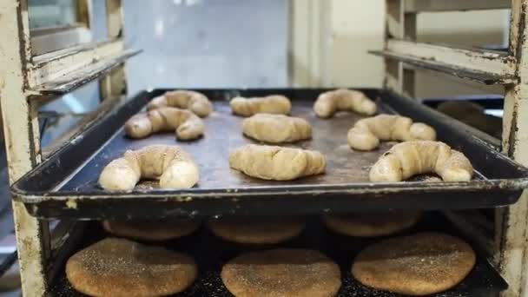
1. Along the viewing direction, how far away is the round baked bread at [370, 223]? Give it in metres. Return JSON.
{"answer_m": 1.243}
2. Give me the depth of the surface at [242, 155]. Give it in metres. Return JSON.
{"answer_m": 1.128}
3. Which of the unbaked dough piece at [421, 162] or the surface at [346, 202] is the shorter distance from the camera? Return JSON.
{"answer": "surface at [346, 202]"}
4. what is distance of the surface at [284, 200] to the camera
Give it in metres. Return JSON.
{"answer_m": 0.959}
